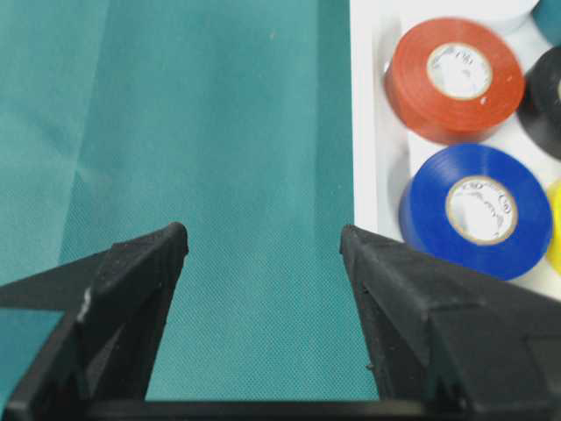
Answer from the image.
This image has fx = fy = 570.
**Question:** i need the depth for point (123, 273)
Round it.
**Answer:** 11 cm.

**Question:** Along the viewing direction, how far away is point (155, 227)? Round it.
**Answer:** 29 cm.

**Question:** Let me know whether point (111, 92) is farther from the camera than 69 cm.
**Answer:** No.

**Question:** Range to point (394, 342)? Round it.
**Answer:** 12 cm.

